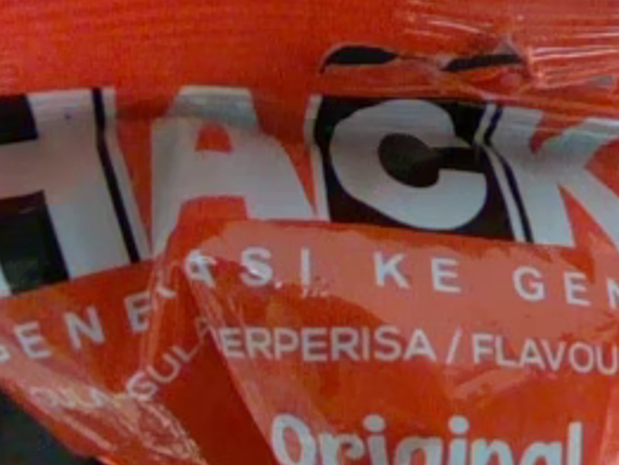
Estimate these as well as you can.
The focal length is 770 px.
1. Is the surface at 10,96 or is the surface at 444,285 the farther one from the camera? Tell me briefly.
The surface at 10,96 is the farther one.
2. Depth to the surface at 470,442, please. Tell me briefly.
It's 0.069m away.
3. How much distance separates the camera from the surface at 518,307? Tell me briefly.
Maybe 0.073m.
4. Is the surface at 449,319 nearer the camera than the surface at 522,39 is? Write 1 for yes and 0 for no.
1
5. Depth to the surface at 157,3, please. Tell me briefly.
0.099m, roughly.
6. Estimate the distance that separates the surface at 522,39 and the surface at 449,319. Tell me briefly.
Close to 0.044m.
